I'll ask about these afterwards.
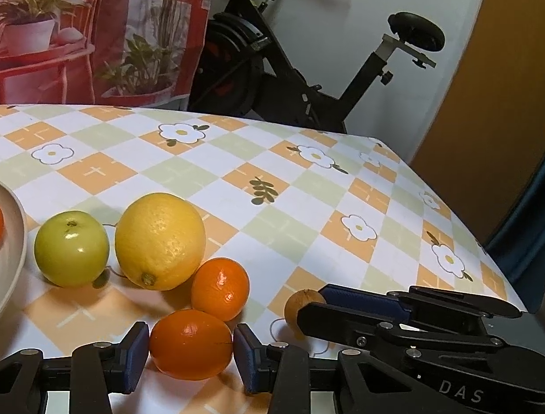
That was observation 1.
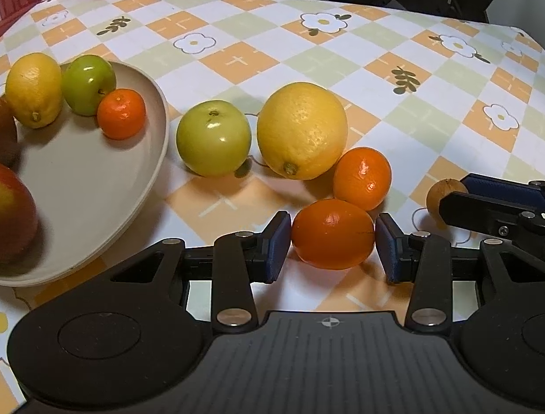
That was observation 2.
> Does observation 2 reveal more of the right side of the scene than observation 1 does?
no
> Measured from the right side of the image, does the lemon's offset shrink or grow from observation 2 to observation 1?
grow
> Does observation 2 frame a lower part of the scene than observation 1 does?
yes
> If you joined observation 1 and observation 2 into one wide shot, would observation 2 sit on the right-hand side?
no
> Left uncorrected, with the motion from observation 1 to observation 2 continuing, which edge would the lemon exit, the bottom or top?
top
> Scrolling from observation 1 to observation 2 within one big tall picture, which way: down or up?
down
